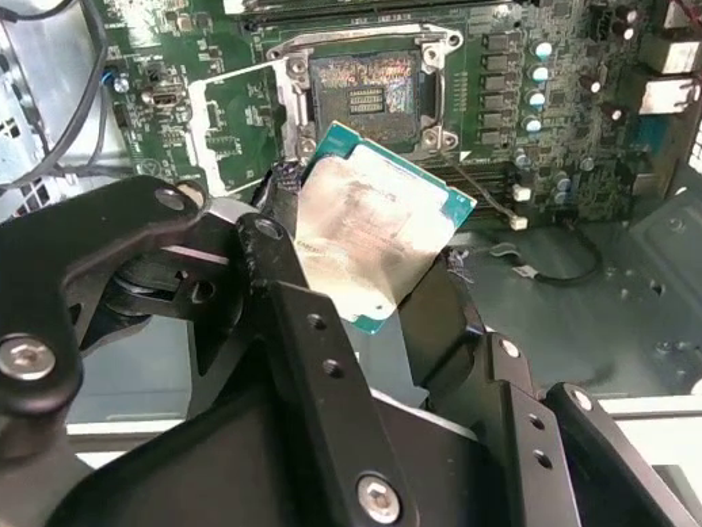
(1) distance camera the point at x=461, y=386
[1] 11 cm
[2] 90 cm
[3] 23 cm
[4] 45 cm
Solution: 1
(2) Given 42 cm, is the point at x=69, y=155 nearer the camera than that?
[1] Yes
[2] No
Solution: 1
(3) Let me know the depth of the point at x=147, y=18.
[1] 27 cm
[2] 18 cm
[3] 40 cm
Solution: 1
(4) I need to know if the point at x=8, y=95 is closer than 50 cm to the camera.
[1] Yes
[2] No
Solution: 1
